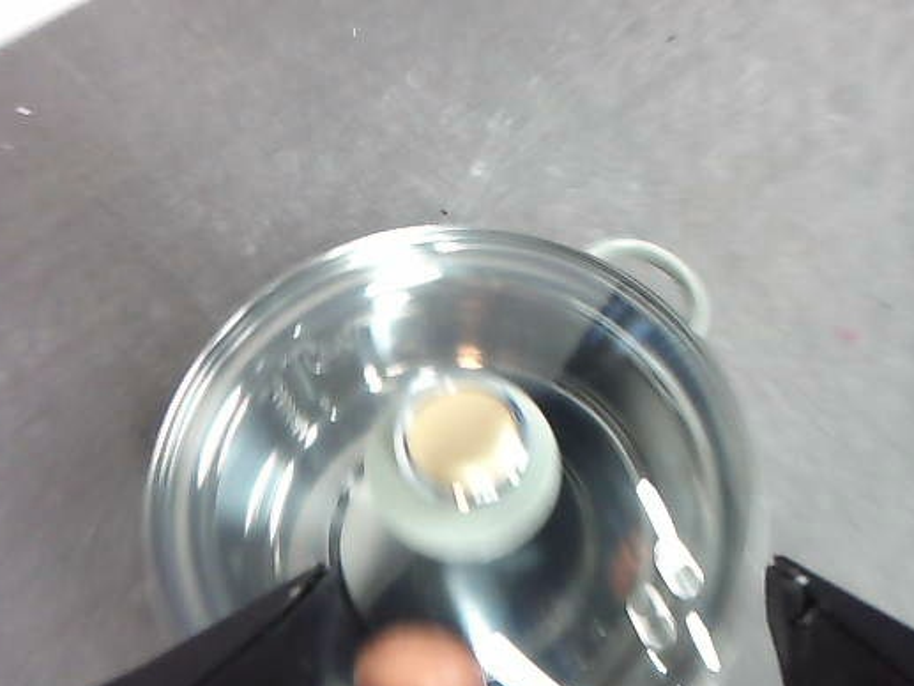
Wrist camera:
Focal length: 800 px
The egg is located 225 millimeters from the end effector's fingertips.
